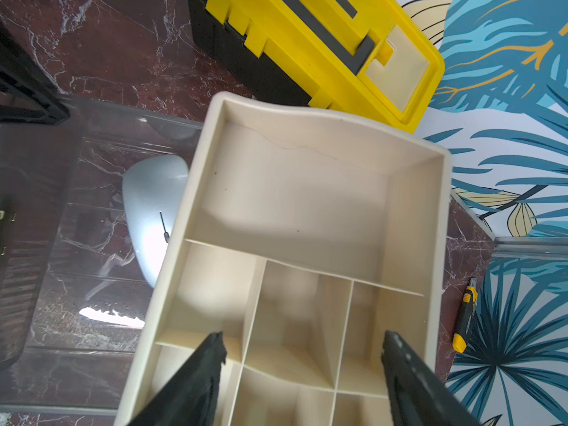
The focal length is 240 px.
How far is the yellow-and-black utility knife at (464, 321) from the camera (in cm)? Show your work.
Actual size ≈ 16.3 cm
Endpoints: (457, 352), (475, 278)
Size in pixels = √((475 − 457)² + (352 − 278)²) = 76 px
Distance = focal length × actual size / size in pixels = 240 × 16.3 / 76 = 51.5 cm
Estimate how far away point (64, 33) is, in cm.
34.2
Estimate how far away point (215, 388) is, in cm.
8.7
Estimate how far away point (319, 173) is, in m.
0.20
